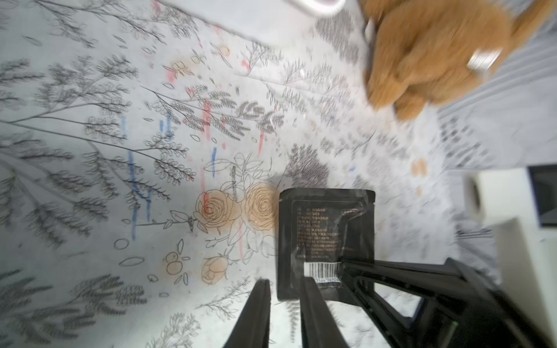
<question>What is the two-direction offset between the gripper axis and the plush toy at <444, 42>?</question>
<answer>right by 18.5 centimeters, then up by 11.4 centimeters</answer>
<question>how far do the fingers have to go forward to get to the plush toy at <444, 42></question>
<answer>20.1 centimeters</answer>
